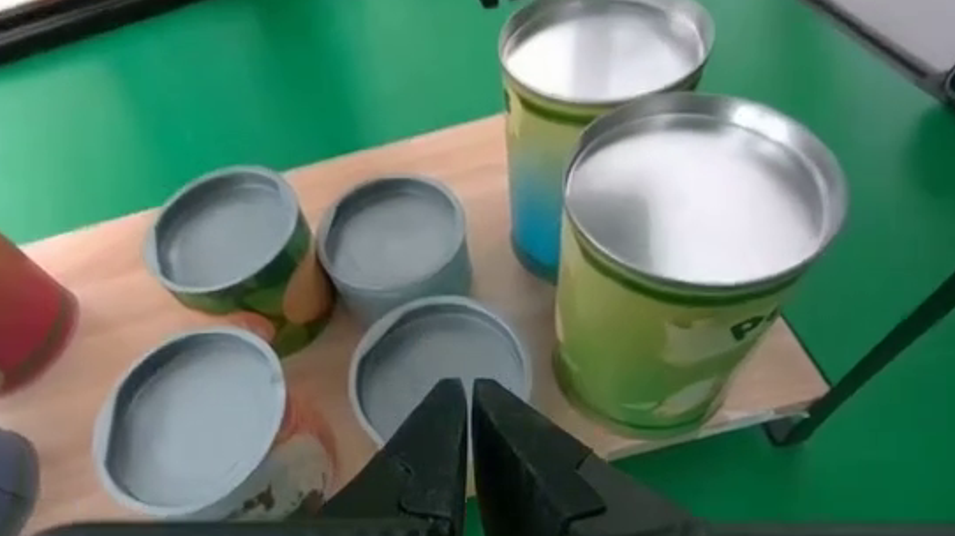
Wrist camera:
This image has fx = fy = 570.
A grasp on the grey-topped can at x=393, y=247 requires a jaw opening of about 62 mm.
The distance between the lens and the grey-topped can at x=393, y=247 is 245 mm.
